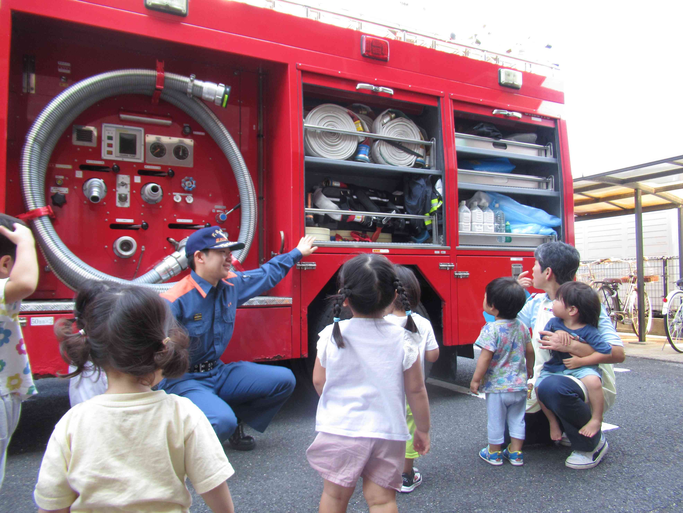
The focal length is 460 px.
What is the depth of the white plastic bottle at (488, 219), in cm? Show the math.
Opposite edges: (488, 206), (488, 232)
Actual span ≈ 23.0 cm
Apparent span = 232 - 206 = 26 px
Depth = focal length · actual span / apparent span = 460 · 23.0 / 26 = 406.9 cm
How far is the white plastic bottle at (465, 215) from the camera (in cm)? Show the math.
Opposite edges: (464, 200), (464, 231)
Actual span ≈ 26.4 cm
Apparent span = 231 - 200 = 31 px
Depth = focal length · actual span / apparent span = 460 · 26.4 / 31 = 391.7 cm
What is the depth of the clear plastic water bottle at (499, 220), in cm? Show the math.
Opposite edges: (498, 203), (500, 242)
Actual span ≈ 36.2 cm
Apparent span = √((500 - 498)² + (242 - 203)²) = 39 px
Depth = focal length · actual span / apparent span = 460 · 36.2 / 39 = 427.0 cm
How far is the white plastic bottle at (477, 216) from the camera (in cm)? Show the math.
Opposite edges: (476, 201), (477, 232)
Actual span ≈ 26.6 cm
Apparent span = √((477 - 476)² + (232 - 201)²) = 31 px
Depth = focal length · actual span / apparent span = 460 · 26.6 / 31 = 394.7 cm
